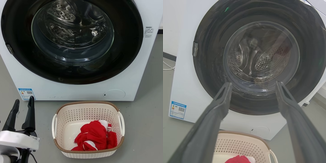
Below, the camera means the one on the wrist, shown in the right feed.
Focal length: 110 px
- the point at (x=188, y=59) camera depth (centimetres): 43.5
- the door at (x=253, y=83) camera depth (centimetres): 54.3
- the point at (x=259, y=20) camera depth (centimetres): 35.6
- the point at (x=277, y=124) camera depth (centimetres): 63.2
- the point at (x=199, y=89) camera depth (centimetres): 50.8
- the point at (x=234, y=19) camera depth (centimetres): 34.7
